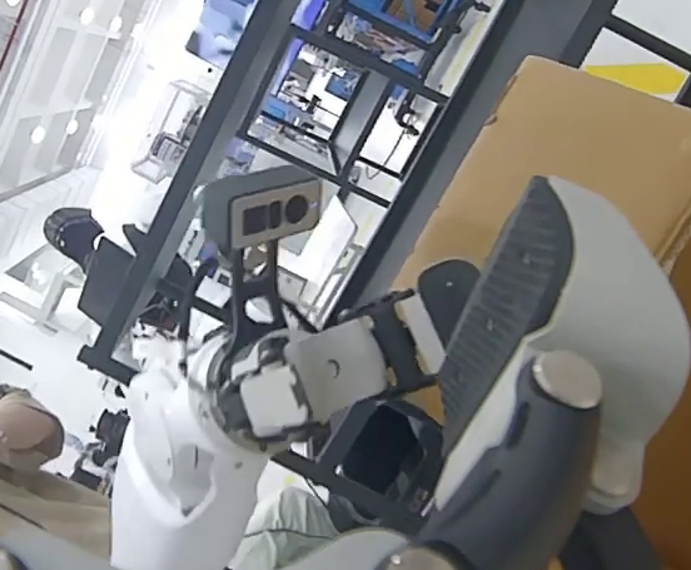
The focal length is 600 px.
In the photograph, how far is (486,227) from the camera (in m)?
0.38

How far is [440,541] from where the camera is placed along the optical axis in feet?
0.23

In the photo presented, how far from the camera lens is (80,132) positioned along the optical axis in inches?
210.82

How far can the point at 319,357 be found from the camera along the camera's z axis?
0.32 metres

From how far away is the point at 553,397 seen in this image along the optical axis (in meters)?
0.08

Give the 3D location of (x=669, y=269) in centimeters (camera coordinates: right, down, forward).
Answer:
(16.3, -0.6, 34.3)

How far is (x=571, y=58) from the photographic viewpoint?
688 mm

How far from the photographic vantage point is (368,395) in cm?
32.7

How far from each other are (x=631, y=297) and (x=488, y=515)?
1.38 inches

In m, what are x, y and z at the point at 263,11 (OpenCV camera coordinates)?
(-0.095, -0.309, 0.670)

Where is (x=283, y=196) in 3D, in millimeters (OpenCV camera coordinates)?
(-36, -44, 339)

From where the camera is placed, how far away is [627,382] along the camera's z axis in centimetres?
8.6

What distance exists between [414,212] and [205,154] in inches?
15.12

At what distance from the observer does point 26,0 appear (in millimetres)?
4341

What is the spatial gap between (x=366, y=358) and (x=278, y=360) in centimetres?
4.5

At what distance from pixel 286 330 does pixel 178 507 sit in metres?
0.21
